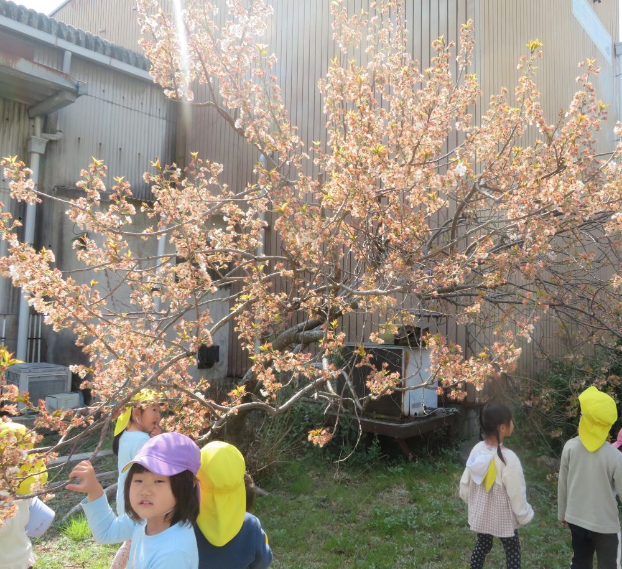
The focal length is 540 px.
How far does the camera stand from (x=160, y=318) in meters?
4.33

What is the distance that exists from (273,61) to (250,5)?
54cm

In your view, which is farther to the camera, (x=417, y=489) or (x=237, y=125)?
(x=417, y=489)

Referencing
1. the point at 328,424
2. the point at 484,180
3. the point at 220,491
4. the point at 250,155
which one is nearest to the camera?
the point at 220,491

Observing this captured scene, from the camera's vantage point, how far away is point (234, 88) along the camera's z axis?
437cm

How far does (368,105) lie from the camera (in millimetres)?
4340

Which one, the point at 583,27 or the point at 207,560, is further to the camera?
the point at 583,27

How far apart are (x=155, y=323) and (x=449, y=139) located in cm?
454

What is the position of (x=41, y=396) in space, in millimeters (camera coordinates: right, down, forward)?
(-3597, 1493, 7168)

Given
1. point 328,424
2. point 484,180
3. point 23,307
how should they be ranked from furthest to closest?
point 23,307 > point 328,424 > point 484,180

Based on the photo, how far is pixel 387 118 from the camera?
15.5 feet

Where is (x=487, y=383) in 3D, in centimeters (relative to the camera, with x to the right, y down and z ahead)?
(219, 123, 663)

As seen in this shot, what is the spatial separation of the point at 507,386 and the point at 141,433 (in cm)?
422

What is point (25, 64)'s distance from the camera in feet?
23.8

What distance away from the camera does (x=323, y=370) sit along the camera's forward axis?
3744 mm

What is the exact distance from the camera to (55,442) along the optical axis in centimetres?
624

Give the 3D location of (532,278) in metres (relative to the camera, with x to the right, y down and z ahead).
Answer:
(1.64, -0.04, 3.97)

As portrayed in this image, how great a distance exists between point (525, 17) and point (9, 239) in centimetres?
791

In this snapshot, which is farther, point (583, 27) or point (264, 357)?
point (583, 27)

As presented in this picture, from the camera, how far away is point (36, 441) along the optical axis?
2332 millimetres

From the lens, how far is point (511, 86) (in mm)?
7539

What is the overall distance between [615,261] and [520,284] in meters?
3.24

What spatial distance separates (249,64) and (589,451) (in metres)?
3.85
